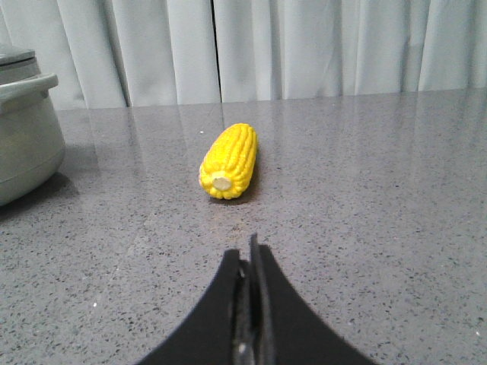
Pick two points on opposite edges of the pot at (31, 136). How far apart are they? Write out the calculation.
Real size ≈ 14.6 cm
Edge pixels: (32, 51), (32, 189)
Apparent size = 189 - 51 = 138 px
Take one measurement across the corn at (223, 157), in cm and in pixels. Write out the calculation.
Real size ≈ 4.9 cm
Edge pixels: (207, 152), (253, 168)
Apparent size = √((253 - 207)² + (168 - 152)²) = 49 px
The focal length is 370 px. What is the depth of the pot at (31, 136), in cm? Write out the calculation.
Depth = focal length × real size / apparent size = 370 × 14.6 / 138 = 39.1 cm
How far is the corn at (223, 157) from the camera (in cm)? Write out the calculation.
Depth = focal length × real size / apparent size = 370 × 4.9 / 49 = 37.0 cm
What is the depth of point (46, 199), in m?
0.397
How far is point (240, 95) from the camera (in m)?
0.765
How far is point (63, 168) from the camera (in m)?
0.481
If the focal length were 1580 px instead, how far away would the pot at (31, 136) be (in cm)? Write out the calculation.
Depth = focal length × real size / apparent size = 1580 × 14.6 / 138 = 167.2 cm
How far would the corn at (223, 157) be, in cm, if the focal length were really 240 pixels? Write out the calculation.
Depth = focal length × real size / apparent size = 240 × 4.9 / 49 = 24.0 cm
